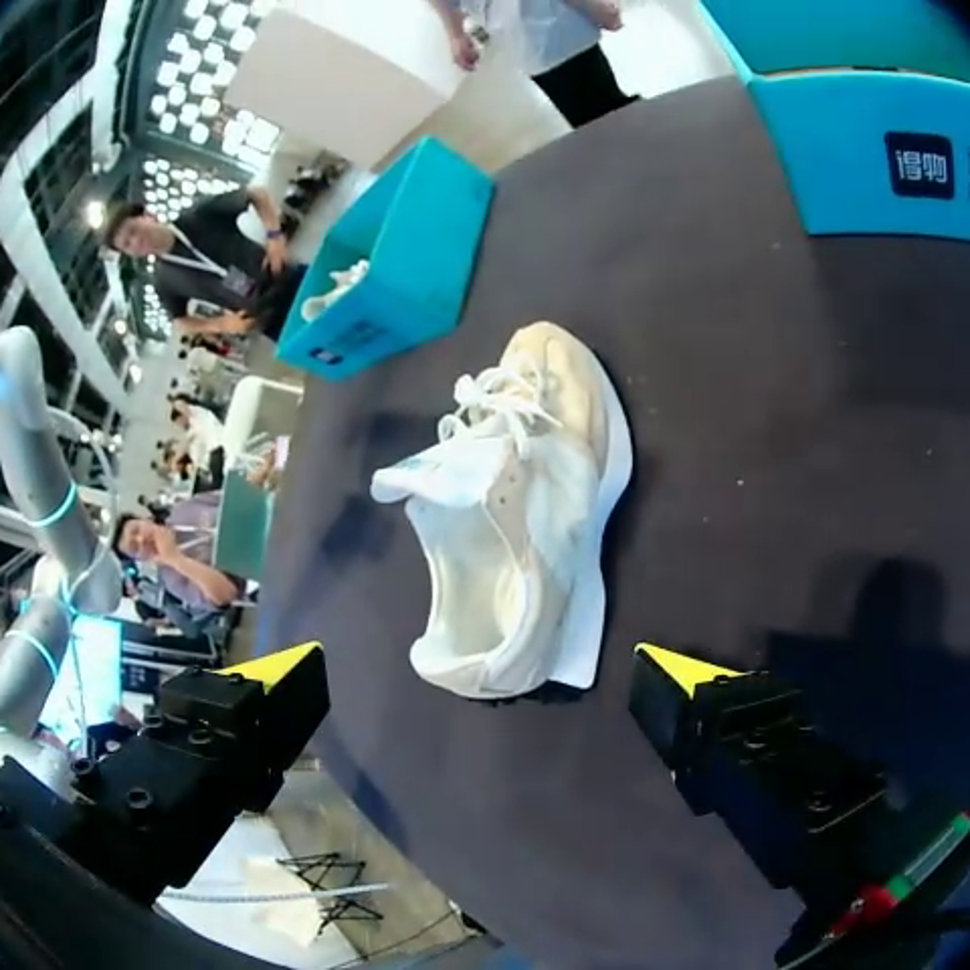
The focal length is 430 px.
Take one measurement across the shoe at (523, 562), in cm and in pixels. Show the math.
Physical size ≈ 21.7 cm
Edge pixels: (478, 373), (552, 682)
Size in pixels = √((552 − 478)² + (682 − 373)²) = 318 px
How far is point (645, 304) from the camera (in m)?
0.310
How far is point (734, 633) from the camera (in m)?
0.215
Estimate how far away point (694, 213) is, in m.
0.283
